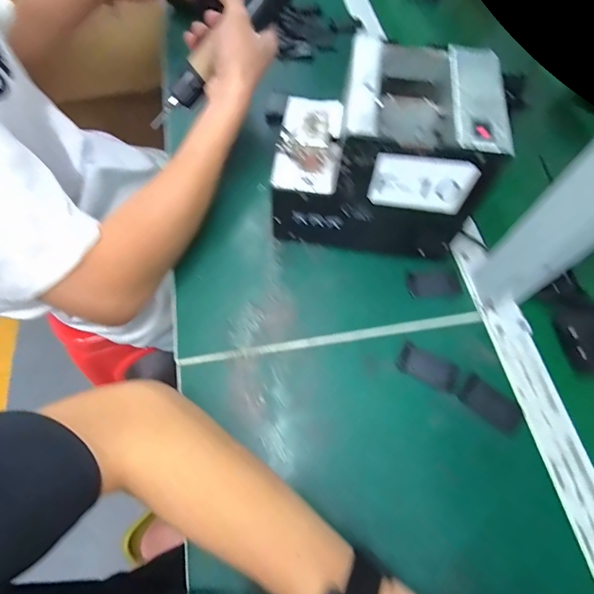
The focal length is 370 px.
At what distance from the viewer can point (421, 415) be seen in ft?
1.084

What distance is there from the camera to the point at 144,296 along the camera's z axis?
0.350 m

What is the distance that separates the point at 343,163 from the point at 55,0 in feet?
1.642

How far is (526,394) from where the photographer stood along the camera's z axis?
0.340 m

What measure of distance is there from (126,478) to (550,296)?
41.3 centimetres

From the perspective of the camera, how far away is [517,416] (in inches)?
13.07

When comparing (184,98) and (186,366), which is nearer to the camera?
(186,366)

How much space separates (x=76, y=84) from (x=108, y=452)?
64.5cm

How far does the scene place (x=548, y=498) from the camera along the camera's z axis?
12.01 inches

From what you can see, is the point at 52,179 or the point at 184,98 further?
the point at 184,98

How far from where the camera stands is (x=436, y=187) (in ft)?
1.002

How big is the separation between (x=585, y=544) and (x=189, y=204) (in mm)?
435

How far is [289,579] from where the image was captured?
0.734 feet

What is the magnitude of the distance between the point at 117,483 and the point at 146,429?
1.35 inches

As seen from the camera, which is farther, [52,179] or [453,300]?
[453,300]

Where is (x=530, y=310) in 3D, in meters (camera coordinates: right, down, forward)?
(0.239, 0.013, 0.383)

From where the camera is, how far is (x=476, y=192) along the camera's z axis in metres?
0.610

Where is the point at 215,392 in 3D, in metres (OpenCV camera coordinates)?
(-0.073, 0.086, 0.336)

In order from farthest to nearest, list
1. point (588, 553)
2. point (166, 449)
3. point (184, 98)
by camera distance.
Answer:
point (184, 98) > point (588, 553) > point (166, 449)

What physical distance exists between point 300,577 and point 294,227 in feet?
0.954

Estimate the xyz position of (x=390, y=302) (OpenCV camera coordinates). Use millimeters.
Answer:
(97, 6, 388)

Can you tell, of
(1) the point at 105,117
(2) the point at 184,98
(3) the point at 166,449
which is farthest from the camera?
(1) the point at 105,117

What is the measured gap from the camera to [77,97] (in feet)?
2.115
